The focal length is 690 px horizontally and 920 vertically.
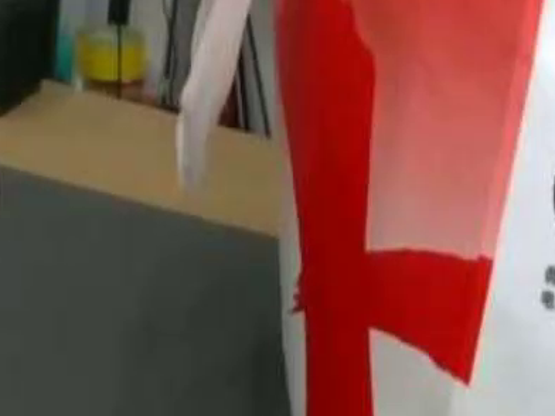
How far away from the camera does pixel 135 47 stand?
3.702 ft

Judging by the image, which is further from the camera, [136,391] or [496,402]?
[136,391]

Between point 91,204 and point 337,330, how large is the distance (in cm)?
38.7

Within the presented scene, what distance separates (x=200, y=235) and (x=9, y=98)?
0.28 m

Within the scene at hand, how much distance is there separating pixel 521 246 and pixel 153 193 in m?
0.48

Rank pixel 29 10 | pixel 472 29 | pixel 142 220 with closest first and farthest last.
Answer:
pixel 472 29 < pixel 142 220 < pixel 29 10

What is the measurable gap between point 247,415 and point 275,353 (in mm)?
66

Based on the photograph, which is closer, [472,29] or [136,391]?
[472,29]

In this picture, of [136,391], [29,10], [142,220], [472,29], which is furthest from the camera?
[29,10]

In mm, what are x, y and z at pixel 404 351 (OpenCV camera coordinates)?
(42, 36, 238)

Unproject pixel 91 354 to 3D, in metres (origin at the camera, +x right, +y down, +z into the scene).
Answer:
(-0.121, 0.070, 0.435)

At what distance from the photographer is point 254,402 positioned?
0.44m

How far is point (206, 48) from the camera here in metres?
0.27

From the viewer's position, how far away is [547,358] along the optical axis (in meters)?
0.22

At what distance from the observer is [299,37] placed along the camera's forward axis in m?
0.28

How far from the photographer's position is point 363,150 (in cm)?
24.7

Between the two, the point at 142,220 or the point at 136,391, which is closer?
the point at 136,391

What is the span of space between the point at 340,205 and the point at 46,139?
51.9 cm

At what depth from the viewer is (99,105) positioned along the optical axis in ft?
2.71

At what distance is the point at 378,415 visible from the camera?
9.77 inches

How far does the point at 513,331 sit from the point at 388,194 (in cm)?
5.1

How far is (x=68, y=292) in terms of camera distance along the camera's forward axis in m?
0.48

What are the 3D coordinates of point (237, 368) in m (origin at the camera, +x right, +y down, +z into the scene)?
(-0.029, 0.080, 0.463)
